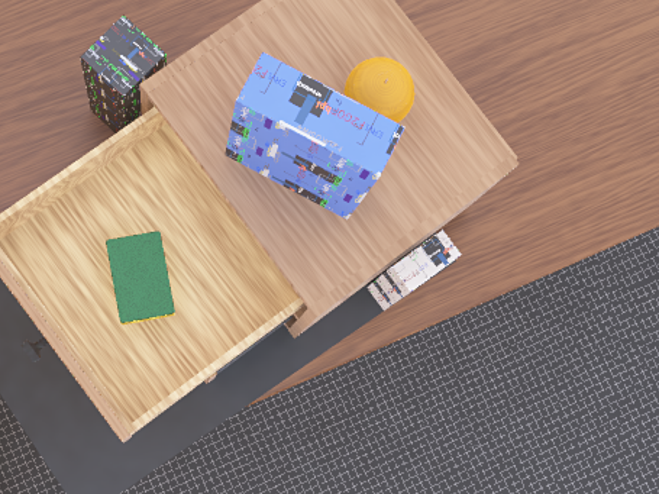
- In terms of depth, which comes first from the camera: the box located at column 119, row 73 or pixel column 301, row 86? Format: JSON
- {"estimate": "pixel column 301, row 86"}
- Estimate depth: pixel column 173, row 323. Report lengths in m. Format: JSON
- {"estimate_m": 1.44}
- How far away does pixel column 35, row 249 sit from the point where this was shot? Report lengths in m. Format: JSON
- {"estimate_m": 1.44}
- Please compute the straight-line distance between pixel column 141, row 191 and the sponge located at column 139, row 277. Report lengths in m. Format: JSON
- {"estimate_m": 0.11}
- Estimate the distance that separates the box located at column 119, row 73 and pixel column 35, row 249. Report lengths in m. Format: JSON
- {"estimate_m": 0.24}
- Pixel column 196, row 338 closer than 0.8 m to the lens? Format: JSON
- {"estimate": false}
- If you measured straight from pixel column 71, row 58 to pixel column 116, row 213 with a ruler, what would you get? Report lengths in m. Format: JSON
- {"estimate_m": 0.28}
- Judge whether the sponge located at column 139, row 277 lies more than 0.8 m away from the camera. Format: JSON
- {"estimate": true}
